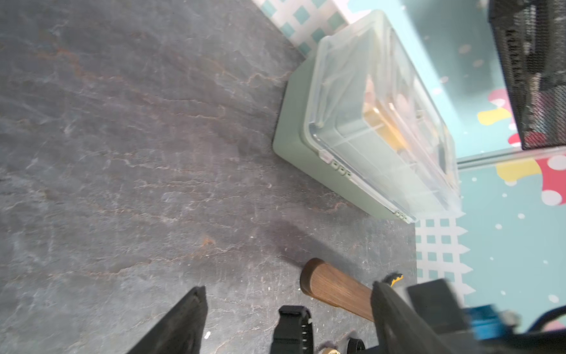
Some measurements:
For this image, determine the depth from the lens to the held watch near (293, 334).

Roughly 20.4 cm.

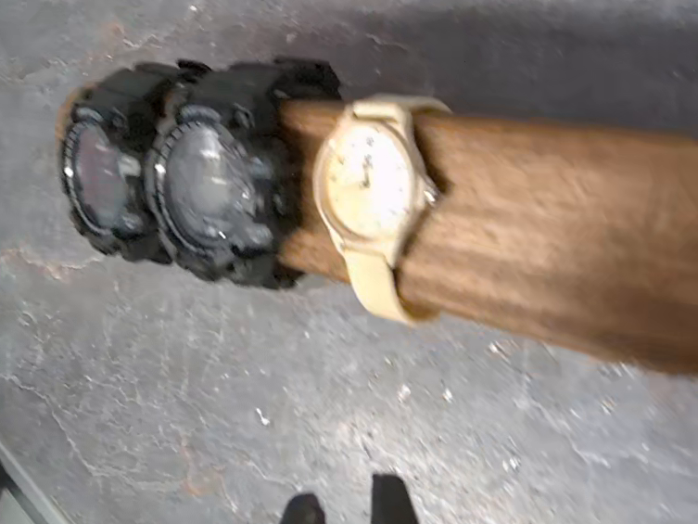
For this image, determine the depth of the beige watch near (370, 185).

Roughly 16.8 cm.

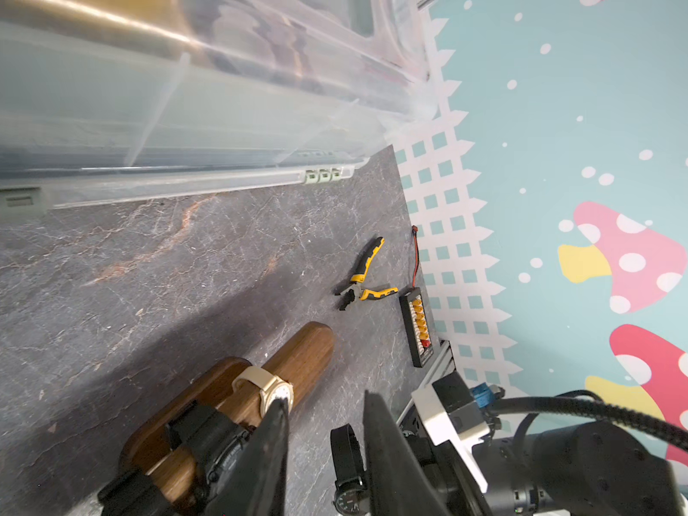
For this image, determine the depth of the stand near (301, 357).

Roughly 27.3 cm.

